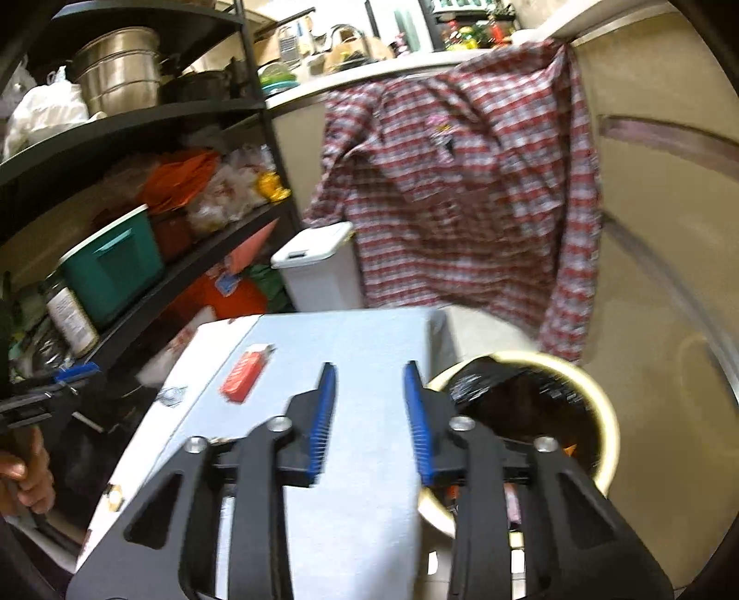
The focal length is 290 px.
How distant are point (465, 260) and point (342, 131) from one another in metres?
0.550

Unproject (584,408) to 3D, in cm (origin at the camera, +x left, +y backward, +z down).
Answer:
(-29.3, -28.3, 14.4)

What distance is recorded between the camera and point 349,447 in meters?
0.292

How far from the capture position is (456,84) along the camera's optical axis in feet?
1.668

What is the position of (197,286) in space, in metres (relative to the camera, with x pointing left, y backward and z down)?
(0.442, -0.637, -0.042)

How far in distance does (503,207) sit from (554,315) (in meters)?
0.283

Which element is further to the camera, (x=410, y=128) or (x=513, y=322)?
(x=513, y=322)

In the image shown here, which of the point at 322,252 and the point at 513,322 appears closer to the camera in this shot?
the point at 322,252

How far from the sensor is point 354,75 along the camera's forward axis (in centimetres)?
64.5

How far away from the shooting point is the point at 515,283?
2.499ft

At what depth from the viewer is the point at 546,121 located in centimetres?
37.5

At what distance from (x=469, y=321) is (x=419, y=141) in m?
0.588

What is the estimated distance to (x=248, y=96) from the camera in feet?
2.264

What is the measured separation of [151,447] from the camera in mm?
311

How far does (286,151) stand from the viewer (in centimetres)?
83.0

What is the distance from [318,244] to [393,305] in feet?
1.158

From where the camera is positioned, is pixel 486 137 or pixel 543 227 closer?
pixel 543 227

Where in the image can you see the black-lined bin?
[530,406]
